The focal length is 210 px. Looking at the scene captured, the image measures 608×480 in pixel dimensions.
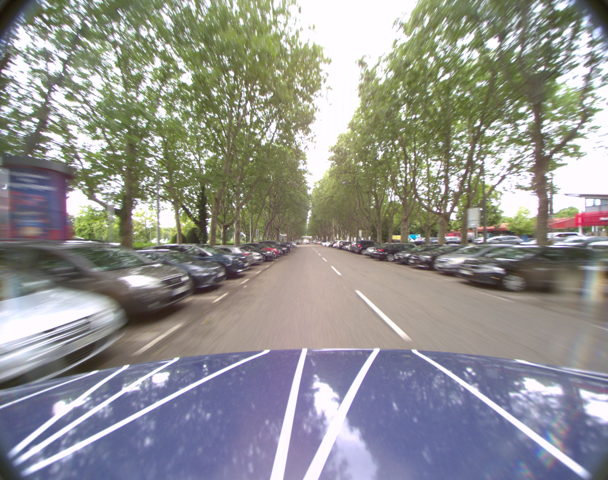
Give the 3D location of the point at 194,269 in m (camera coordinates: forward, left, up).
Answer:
(6.74, 3.51, -0.86)

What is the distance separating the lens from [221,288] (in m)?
8.13

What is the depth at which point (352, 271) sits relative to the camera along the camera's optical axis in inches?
453

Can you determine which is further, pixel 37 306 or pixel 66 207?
pixel 66 207

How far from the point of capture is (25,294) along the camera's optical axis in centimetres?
312

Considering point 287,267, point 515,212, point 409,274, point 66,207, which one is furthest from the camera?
point 515,212

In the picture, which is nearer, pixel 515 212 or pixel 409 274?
pixel 409 274

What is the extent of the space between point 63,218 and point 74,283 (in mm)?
4639

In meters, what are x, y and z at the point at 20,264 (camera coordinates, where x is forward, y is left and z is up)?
(3.98, 5.30, -0.40)

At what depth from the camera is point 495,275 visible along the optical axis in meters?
6.47

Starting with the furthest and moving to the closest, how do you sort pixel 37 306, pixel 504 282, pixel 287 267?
pixel 287 267 > pixel 504 282 > pixel 37 306

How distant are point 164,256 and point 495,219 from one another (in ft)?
197

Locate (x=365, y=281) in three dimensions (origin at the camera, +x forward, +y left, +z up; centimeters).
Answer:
(866, -243, -158)

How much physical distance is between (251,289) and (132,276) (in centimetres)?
368

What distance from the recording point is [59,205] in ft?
21.7

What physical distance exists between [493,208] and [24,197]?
6244cm

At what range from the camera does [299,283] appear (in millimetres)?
8458

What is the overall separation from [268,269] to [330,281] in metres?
4.97

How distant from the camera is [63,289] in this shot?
390 cm

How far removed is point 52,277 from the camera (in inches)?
167

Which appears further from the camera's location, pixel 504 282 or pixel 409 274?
pixel 409 274

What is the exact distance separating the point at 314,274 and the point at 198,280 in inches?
222

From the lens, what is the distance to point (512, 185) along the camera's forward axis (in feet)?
75.2
